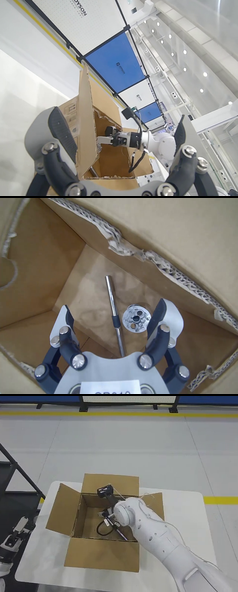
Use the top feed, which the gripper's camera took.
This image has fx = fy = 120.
Prompt: How far away from the viewer does the box near 111,159 sit? Reply in plain English.
Response: Roughly 0.55m.

Prompt: How far away from the viewer does the point at 100,52 sit? Reply in plain English.
Response: Roughly 2.62m.

Prompt: How far away from the viewer does the point at 30,97 sit? Reply in plain English.
Response: Roughly 0.42m.

Prompt: How far away from the viewer does the point at 132,179 sit? Reply in plain English.
Response: Roughly 0.43m.

Prompt: How far away from the viewer does the point at 219,37 sit? Reply in plain English.
Response: Roughly 4.94m.

Prompt: How far away from the viewer does the point at 31,108 sit? Reply in plain English.
Response: Roughly 0.40m.

Prompt: What's the z-distance of the point at 49,21 from the camera? Reply in plain English.
Response: The camera is 2.03m from the point at 49,21.

